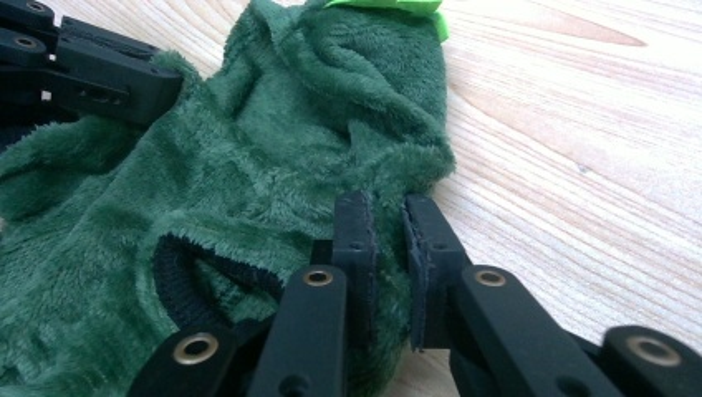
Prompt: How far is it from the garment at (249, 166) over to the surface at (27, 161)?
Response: 63 mm

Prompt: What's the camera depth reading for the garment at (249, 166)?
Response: 113 mm

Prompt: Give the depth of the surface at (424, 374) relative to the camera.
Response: 92 mm

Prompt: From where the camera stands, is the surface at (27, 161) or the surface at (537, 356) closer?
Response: The surface at (537, 356)

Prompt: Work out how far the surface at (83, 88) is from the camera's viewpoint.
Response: 108 mm

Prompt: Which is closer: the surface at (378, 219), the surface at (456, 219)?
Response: The surface at (378, 219)

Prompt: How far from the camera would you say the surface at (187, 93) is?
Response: 133 mm

